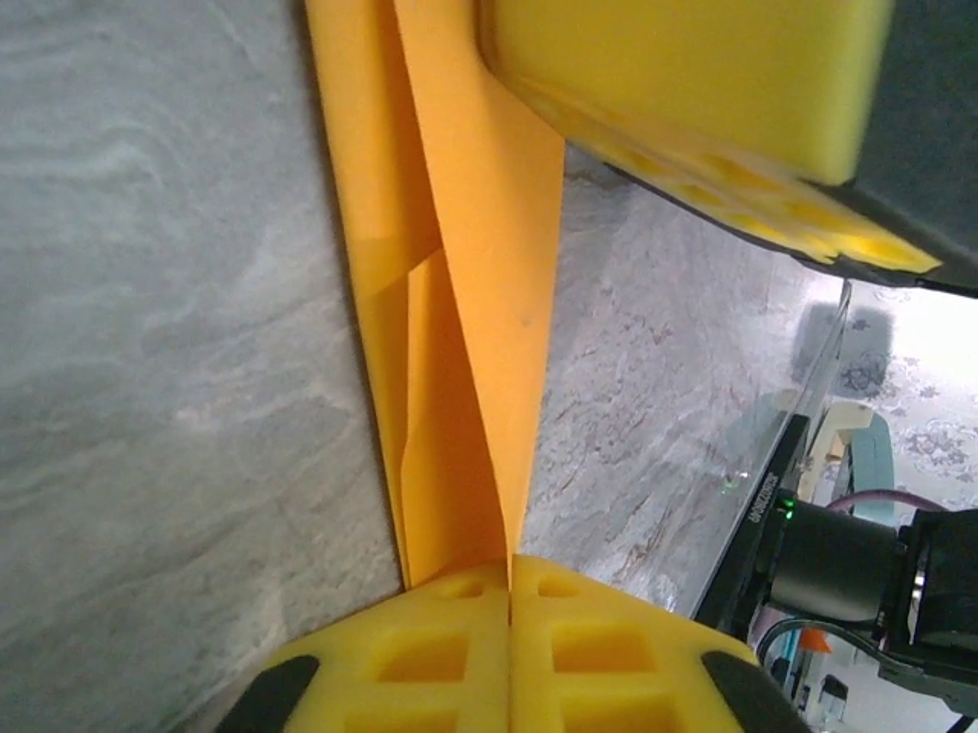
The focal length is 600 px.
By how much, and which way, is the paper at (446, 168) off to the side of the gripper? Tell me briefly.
It comes to 0.7 cm left.
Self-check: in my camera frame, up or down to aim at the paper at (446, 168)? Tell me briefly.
Up, toward the paper at (446, 168).
